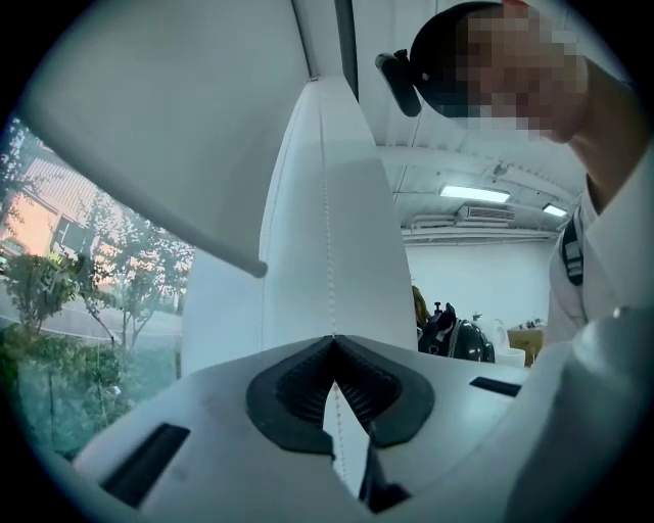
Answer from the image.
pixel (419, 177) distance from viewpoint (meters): 1.50
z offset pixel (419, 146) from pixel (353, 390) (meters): 1.08
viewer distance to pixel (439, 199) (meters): 1.79
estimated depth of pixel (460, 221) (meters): 1.91
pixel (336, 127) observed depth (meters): 0.29
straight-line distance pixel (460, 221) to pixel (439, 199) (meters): 0.55
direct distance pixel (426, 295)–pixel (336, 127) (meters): 2.55
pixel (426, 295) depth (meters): 2.15
